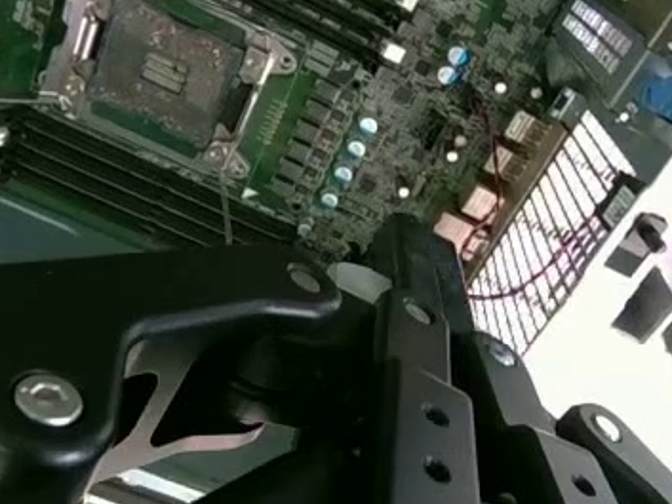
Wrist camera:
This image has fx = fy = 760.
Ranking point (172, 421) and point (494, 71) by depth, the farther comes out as point (494, 71).
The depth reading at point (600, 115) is 28.7 cm.
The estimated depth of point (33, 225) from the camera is 36.9 cm.
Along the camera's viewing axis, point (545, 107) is 33.3 cm out.
